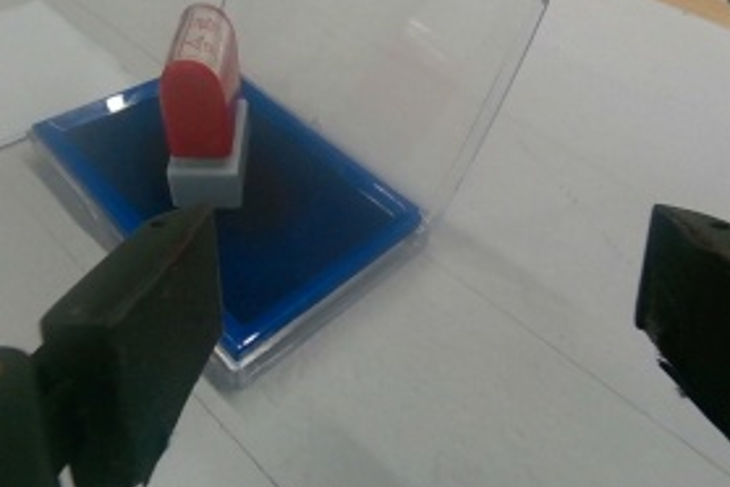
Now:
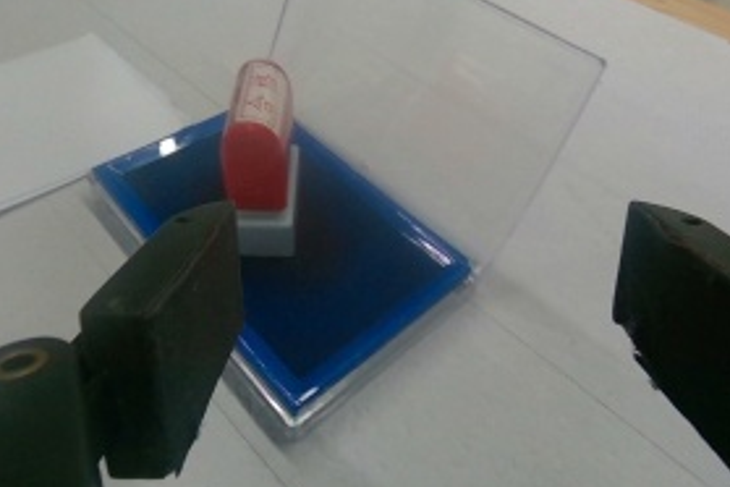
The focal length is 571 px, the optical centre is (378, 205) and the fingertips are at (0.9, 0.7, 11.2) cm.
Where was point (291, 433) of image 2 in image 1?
[235, 379]
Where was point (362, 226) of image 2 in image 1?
[311, 179]
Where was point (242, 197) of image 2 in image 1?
[182, 143]
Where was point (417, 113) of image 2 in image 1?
[366, 66]
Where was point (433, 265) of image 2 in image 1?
[383, 216]
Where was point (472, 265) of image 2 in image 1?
[422, 216]
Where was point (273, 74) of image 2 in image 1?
[215, 19]
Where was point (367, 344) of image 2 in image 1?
[314, 292]
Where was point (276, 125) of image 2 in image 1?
[217, 67]
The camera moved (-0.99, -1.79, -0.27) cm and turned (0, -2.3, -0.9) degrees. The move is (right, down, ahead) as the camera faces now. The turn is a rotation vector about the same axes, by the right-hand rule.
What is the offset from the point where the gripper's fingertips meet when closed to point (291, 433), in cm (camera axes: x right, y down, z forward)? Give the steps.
Match in image 1: (235, 379)
Lens distortion: small
With the camera's turn undone = (235, 379) rotated by (0, 2.3, 0.9) degrees = (256, 375)
Parallax in y = 375 − 433 = -58 px
Pixels from centre = 375 − 205 = 170 px
Depth = (focal length × move down − pixels from centre × move ahead) / parallax = (571 × (-1.79) − 170 × (-0.27)) / (-58) = (-1022.09 − (-45.9)) / (-58) = -976.19 / (-58) = 16.8 cm
Right of the camera = (x − centre x) × depth / focal length = (291 − 378) × 16.8 / 571 = -2.6 cm
Down from the camera = (y − centre y) × depth / focal length = (433 − 205) × 16.8 / 571 = 6.7 cm
Offset = (right, down, depth) − fingertips = (-2.6, 6.7, 16.8) − (0.9, 0.7, 11.2) = (-3.5, 6.0, 5.6) cm
If I closed now, would that point be between the fingertips? no
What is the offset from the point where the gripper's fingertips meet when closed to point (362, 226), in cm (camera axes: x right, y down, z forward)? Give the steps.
Match in image 1: (311, 179)
Lens distortion: small
With the camera's turn undone = (311, 179) rotated by (0, 2.3, 0.9) degrees = (335, 178)
Parallax in y = 178 − 226 = -48 px
Pixels from centre = 178 − 205 = -27 px
Depth = (focal length × move down − pixels from centre × move ahead) / parallax = (571 × (-1.79) − (-27) × (-0.27)) / (-48) = (-1022.09 − 7.29) / (-48) = -1029.38 / (-48) = 21.4 cm
Right of the camera = (x − centre x) × depth / focal length = (362 − 378) × 21.4 / 571 = -0.6 cm
Down from the camera = (y − centre y) × depth / focal length = (226 − 205) × 21.4 / 571 = 0.8 cm
Offset = (right, down, depth) − fingertips = (-0.6, 0.8, 21.4) − (0.9, 0.7, 11.2) = (-1.5, 0.1, 10.2) cm
If I closed now, would that point be between the fingertips? no
